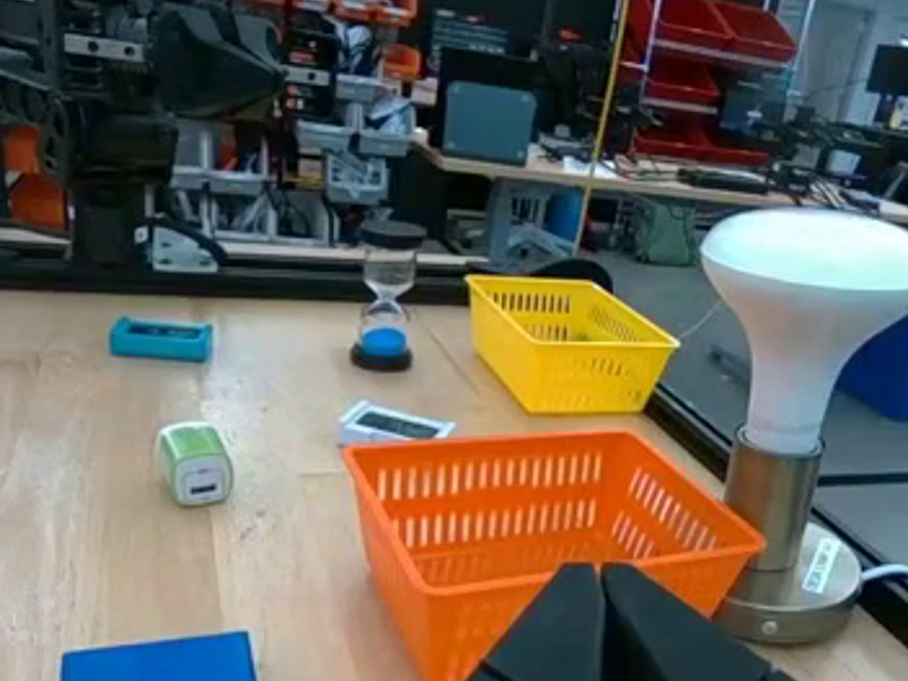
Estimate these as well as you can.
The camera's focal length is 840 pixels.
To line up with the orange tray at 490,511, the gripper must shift left.
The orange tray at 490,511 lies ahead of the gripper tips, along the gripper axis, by 26.8 cm.
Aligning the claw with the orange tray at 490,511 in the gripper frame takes 2.0 cm to the left and 11.1 cm down.
